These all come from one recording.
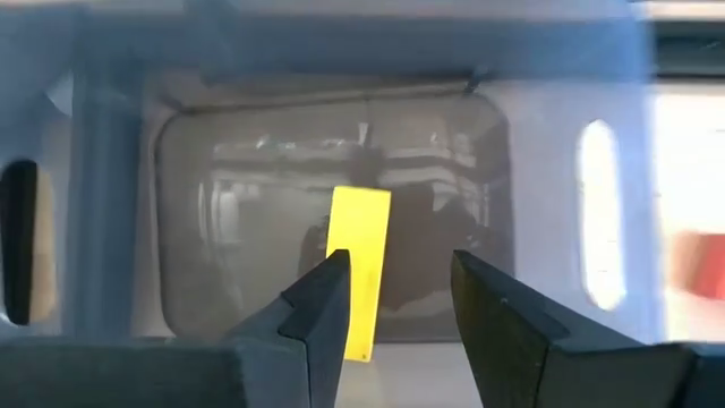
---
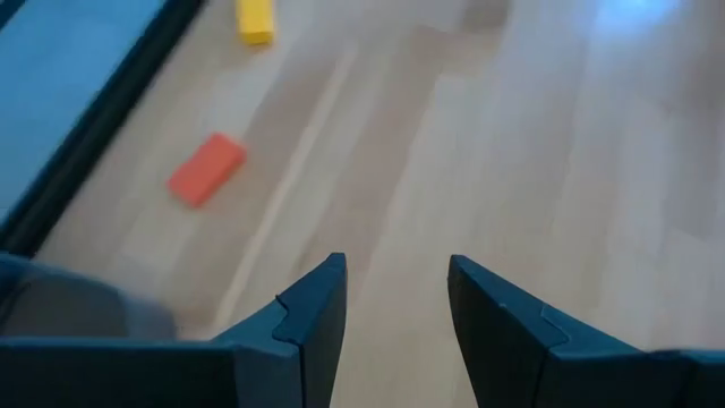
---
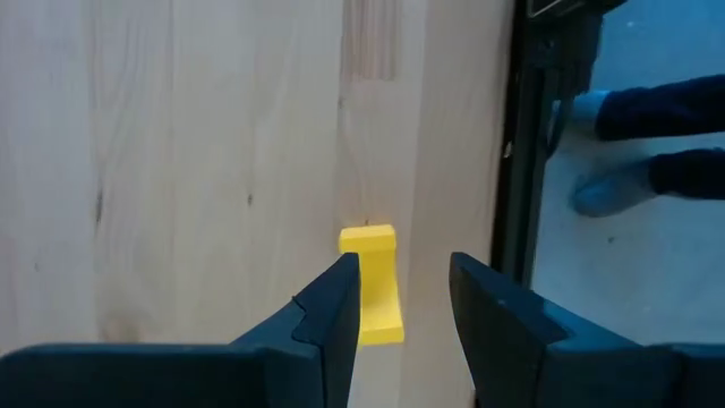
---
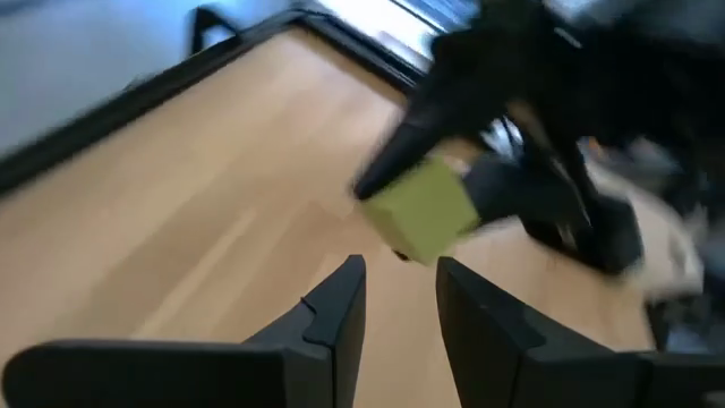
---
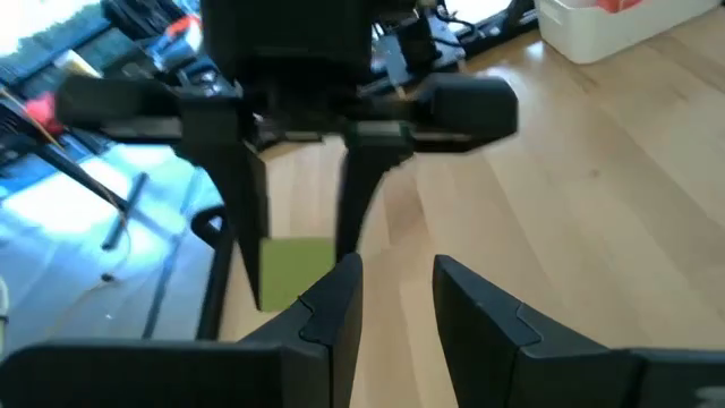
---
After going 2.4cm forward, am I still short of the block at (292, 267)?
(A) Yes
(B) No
(A) Yes
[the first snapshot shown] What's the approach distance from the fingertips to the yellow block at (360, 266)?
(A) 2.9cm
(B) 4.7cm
(B) 4.7cm
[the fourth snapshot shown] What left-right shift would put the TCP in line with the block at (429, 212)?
1.5cm right
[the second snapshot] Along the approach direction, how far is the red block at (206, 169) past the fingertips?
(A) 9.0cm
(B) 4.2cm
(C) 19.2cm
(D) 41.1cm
(C) 19.2cm
